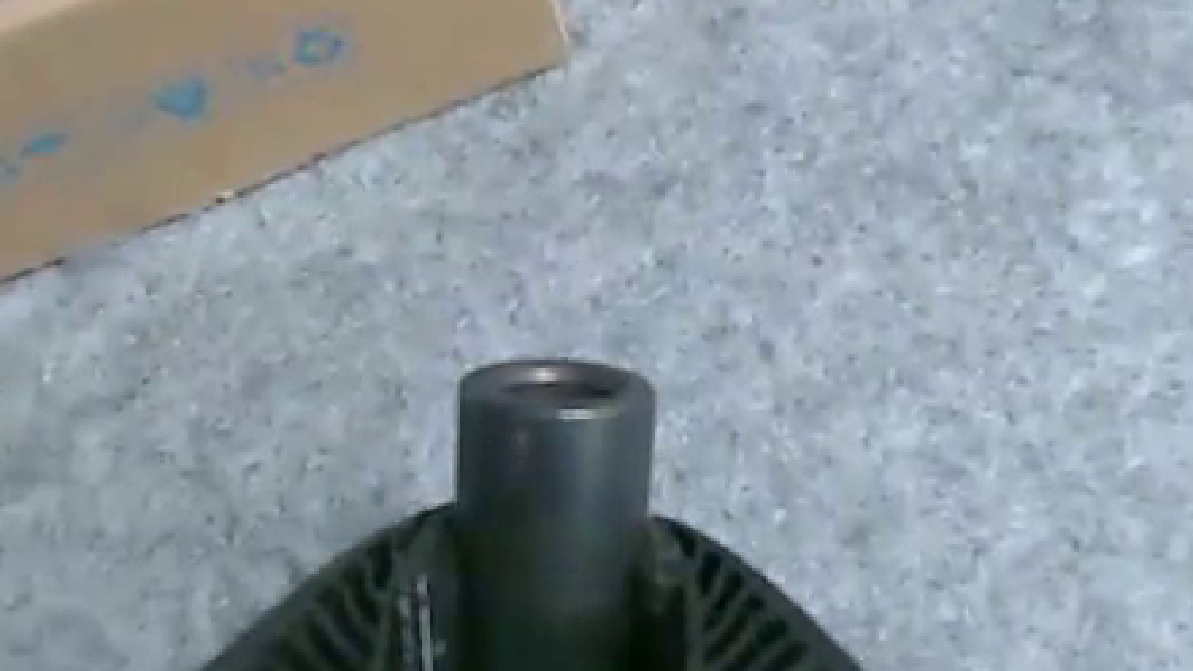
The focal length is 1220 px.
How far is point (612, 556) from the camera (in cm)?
12.1
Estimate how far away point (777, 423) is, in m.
0.173
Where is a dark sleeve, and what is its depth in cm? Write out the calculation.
Position in the image: (550, 464)
Edges: (460, 563), (639, 569)
Size in pixels = sqrt((639 - 460)^2 + (569 - 563)^2) = 179 px
Actual size ≈ 1.8 cm
Depth = focal length * actual size / size in pixels = 1220 * 1.8 / 179 = 12.3 cm
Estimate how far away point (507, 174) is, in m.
0.201
